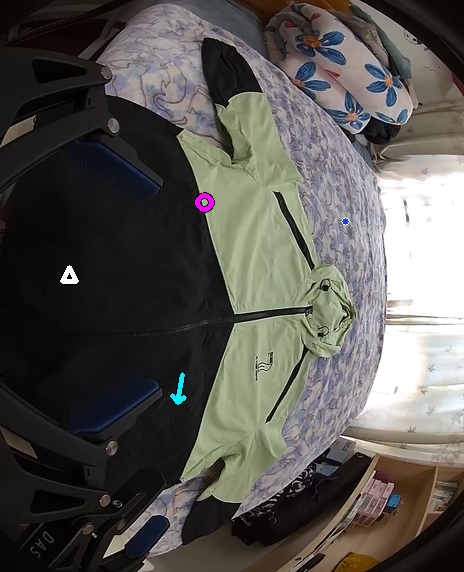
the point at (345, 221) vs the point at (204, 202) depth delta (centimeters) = 37.0
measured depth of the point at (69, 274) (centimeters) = 17.8
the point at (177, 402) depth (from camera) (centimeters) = 26.2
